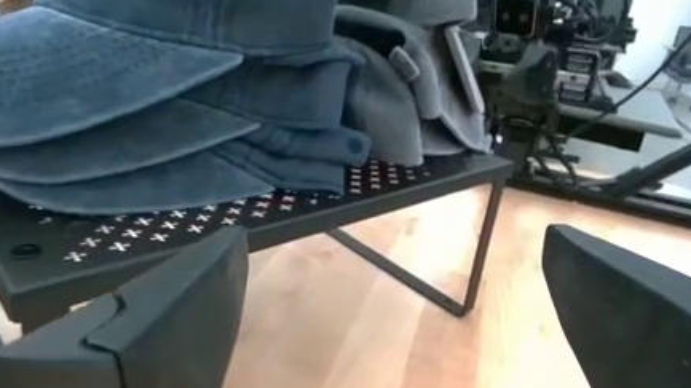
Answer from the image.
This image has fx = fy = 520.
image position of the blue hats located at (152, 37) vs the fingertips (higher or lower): Higher.
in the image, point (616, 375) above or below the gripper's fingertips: Below.
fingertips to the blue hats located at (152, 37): 16 centimetres.
